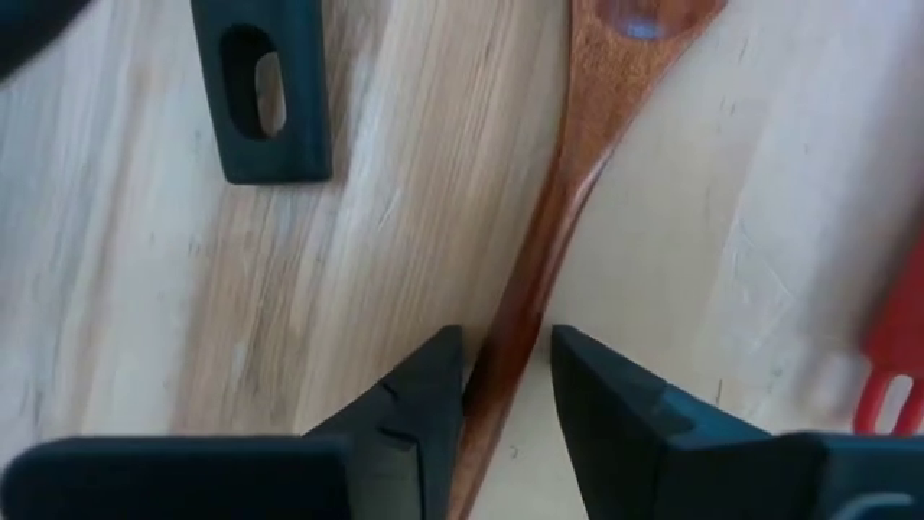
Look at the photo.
<question>If the black handle at (267, 87) drifted to the right in the image, would it gain clearance from the dark wooden spoon at (556, 217)?</question>
<answer>no</answer>
<question>Turn this picture upside down. Is the dark wooden spoon at (556, 217) then on the left or right of the black handle at (267, 87)?</question>
<answer>left</answer>
<question>Trimming the image upward from its lower edge, which of the black handle at (267, 87) or the dark wooden spoon at (556, 217) is the last to be trimmed off?</question>
<answer>the black handle</answer>
